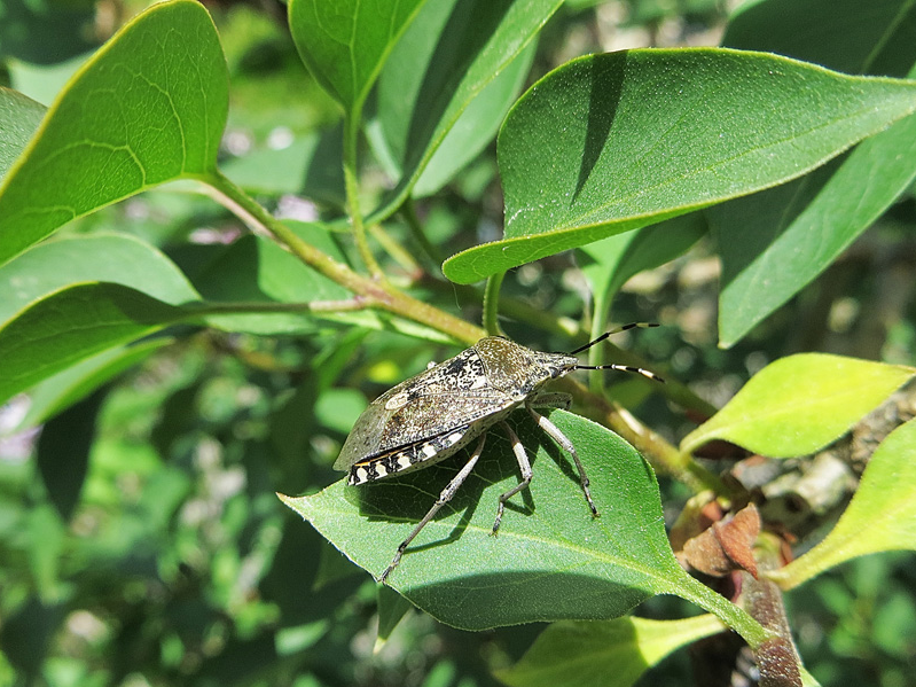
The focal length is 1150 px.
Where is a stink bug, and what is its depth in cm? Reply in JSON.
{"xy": [463, 419], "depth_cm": 6.6}
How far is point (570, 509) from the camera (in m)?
0.054
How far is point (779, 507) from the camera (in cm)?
6.4
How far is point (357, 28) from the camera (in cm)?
5.9
